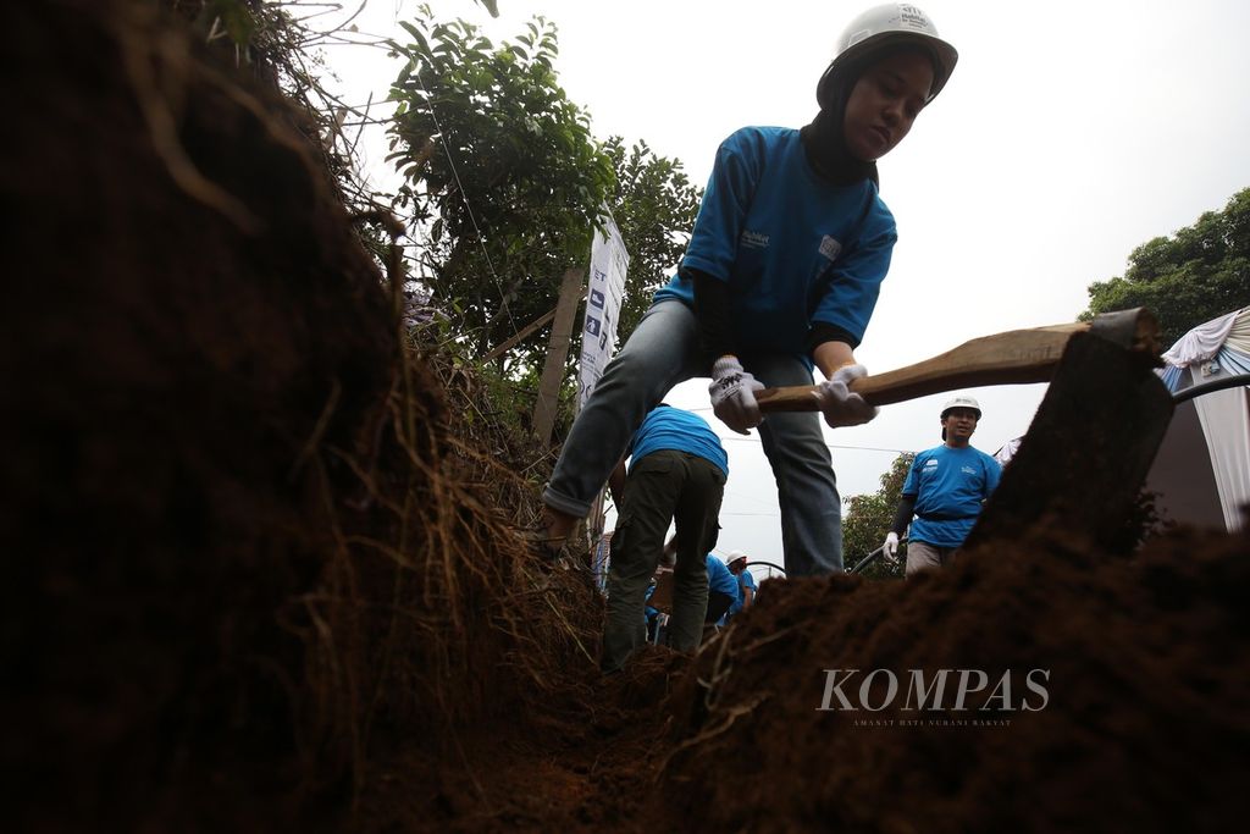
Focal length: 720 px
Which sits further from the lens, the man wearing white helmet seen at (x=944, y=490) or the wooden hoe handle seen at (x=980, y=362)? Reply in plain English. I'd go with the man wearing white helmet.
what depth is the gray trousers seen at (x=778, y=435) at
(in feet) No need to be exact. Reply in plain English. It's 7 ft away.
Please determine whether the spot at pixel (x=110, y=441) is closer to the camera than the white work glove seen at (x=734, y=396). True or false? True
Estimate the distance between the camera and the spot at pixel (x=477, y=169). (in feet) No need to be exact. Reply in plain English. 11 ft.
